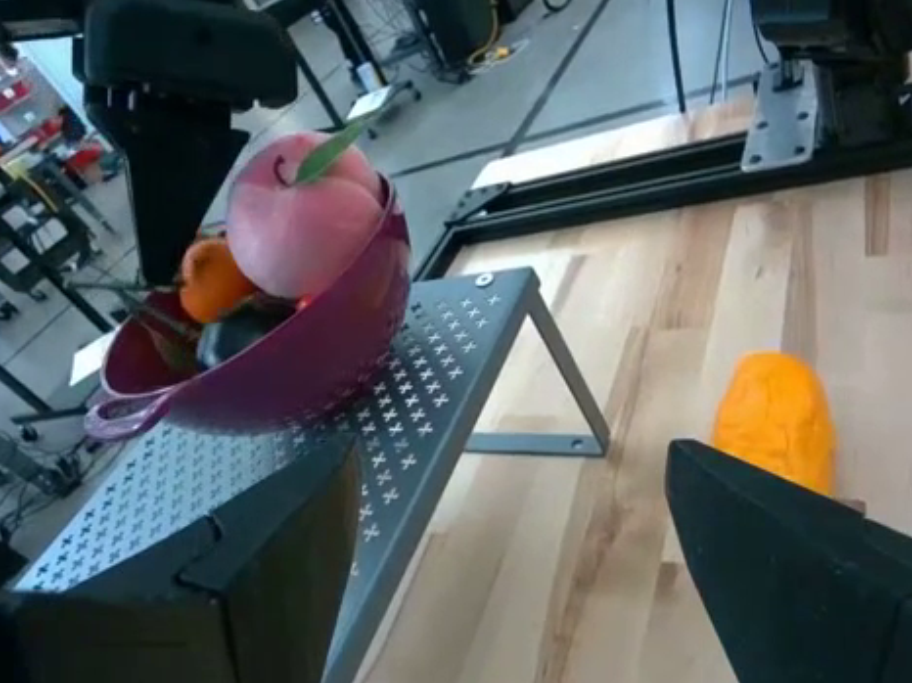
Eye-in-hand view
So is the leaf at [327, 155] left of the fingers, or right of them? Return JSON. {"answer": "left"}
8 cm forward along the gripper axis — would that still leave it short of the leaf at [327, 155]? Return JSON. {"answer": true}
